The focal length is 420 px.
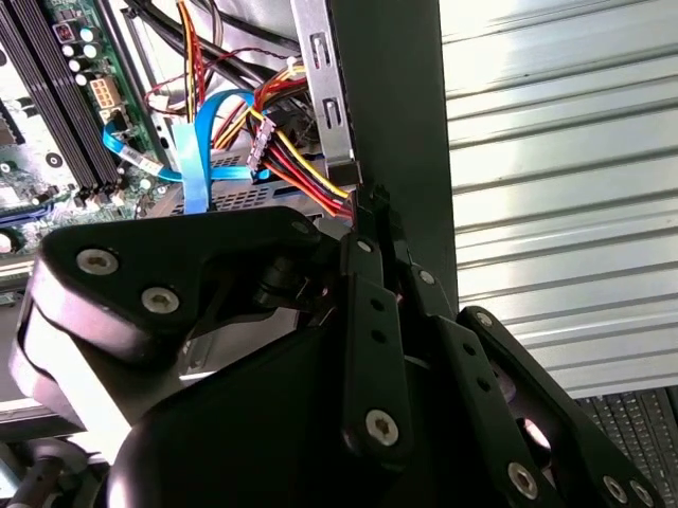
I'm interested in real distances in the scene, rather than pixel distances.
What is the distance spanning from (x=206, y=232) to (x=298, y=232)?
0.027 metres

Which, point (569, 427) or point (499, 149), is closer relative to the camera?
point (569, 427)

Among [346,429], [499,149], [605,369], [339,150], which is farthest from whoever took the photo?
[605,369]

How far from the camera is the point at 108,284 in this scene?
0.070 meters

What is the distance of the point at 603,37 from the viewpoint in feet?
0.976

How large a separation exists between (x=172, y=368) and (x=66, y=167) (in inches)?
12.58

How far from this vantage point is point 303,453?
0.210ft

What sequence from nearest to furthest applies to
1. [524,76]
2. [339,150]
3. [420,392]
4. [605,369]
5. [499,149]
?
[420,392] → [339,150] → [524,76] → [499,149] → [605,369]

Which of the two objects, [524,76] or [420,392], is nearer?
[420,392]

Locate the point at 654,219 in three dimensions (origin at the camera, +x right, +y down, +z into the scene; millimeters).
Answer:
(286, -29, 375)

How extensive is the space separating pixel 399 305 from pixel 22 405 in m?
0.249

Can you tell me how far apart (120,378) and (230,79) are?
215 millimetres

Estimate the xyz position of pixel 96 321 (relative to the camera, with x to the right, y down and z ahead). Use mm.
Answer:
(-39, 11, 68)

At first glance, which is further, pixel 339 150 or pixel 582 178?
pixel 582 178

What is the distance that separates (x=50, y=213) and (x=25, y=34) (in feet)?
0.444

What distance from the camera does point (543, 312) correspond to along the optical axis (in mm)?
429

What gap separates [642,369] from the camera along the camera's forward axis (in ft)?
1.554

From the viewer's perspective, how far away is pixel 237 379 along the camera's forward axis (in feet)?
0.230

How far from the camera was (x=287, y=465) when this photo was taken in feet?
0.202

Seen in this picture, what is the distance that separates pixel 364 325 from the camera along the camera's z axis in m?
0.086

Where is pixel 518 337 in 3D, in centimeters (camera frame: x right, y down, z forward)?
(19.3, 9.1, 44.5)

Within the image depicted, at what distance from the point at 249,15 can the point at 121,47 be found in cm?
9.2

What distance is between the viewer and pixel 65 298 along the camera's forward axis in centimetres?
6.8
